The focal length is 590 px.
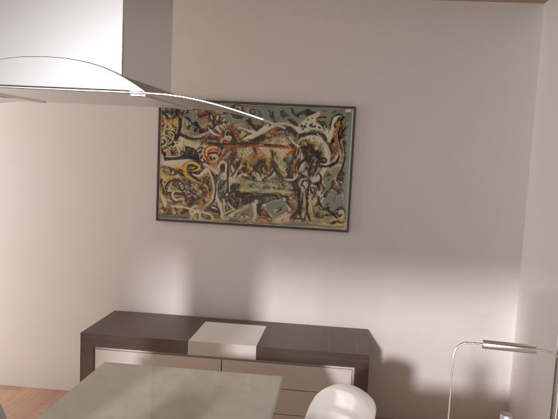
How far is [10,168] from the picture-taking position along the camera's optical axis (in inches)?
159

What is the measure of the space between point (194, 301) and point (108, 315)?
1.84 ft

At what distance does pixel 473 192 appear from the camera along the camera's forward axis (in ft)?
12.0

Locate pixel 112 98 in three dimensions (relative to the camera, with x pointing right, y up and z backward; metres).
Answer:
(-0.29, 0.20, -1.05)

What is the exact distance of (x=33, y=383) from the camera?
4168 millimetres

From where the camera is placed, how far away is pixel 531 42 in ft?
11.6

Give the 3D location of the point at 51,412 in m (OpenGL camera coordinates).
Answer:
(-0.81, -0.72, -2.13)

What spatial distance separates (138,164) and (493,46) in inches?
94.0

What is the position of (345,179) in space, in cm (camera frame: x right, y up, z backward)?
(43, 19, -375)

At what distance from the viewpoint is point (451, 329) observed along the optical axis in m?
3.76

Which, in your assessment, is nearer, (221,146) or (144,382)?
(144,382)

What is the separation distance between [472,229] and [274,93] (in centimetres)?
154

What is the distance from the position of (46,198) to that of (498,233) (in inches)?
118

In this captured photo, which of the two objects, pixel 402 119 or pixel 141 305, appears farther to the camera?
pixel 141 305

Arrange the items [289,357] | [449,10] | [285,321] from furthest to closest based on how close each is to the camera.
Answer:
[285,321], [449,10], [289,357]

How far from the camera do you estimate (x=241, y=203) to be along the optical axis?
12.6 feet

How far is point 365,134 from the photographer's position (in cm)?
372

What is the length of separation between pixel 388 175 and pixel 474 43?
0.96 meters

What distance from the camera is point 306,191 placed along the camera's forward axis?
12.4ft

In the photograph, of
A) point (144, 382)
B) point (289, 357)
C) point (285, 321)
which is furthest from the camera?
point (285, 321)

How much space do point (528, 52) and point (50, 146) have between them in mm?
3135

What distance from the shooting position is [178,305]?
3.98 metres

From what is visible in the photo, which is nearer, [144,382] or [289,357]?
[144,382]
